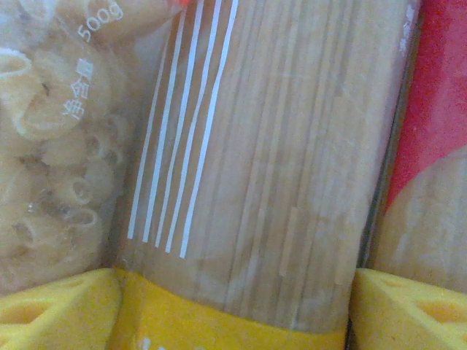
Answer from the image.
If a hook dragged the red spaghetti pack seen at 430,109 horizontally until it lined up with the picture's centre, would it move right or left? -> left
Is pulling the yellow spaghetti pack seen at 277,146 to the left in the photo a way to move it away from the red spaghetti pack seen at 430,109? -> yes
In normalised coordinates running from -1 at the left edge to +1 at the right edge, is the orange macaroni bag seen at 51,146's horizontal coordinate positive or negative? -> negative
